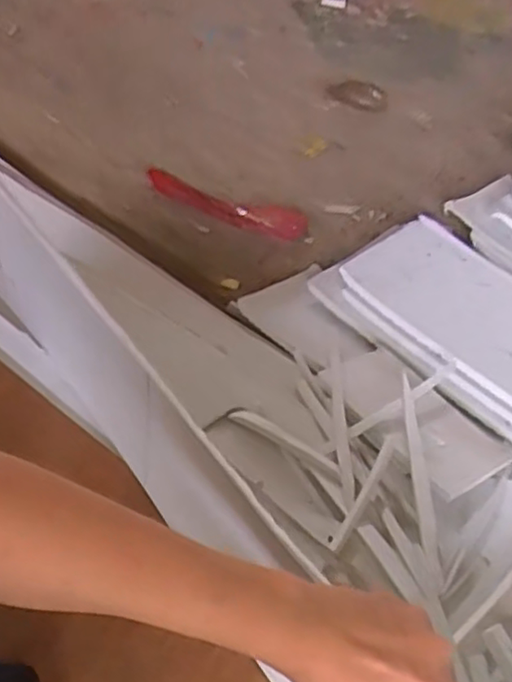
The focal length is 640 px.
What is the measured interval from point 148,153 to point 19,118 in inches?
9.24

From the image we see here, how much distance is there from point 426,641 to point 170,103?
99.5 centimetres

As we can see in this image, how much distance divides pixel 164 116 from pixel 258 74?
0.706 ft

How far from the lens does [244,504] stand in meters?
0.41

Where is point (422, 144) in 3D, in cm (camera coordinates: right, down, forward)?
(24.4, -30.3, 119.8)

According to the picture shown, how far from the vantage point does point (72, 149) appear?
103.1 centimetres

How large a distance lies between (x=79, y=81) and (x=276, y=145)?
1.126 ft

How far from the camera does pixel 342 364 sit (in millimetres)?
784

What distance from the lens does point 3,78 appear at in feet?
3.75

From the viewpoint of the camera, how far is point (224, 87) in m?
1.20

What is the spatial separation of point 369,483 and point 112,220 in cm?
53.6

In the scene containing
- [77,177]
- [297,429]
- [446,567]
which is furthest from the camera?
[77,177]

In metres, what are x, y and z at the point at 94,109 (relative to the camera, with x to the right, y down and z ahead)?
(-0.275, -0.368, 1.086)

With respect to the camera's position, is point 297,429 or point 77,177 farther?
point 77,177

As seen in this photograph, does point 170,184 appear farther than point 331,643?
Yes

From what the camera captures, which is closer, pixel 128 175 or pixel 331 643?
pixel 331 643

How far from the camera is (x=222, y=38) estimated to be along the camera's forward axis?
4.254ft

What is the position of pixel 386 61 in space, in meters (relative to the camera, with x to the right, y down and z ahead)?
(0.202, -0.477, 1.315)

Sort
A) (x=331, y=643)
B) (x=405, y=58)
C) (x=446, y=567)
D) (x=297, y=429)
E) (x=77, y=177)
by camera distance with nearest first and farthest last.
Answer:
(x=331, y=643) < (x=446, y=567) < (x=297, y=429) < (x=77, y=177) < (x=405, y=58)

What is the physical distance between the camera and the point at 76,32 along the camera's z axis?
122.8 cm

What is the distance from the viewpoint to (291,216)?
1.02m

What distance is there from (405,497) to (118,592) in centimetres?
46.4

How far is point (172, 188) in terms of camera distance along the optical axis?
102.8 centimetres
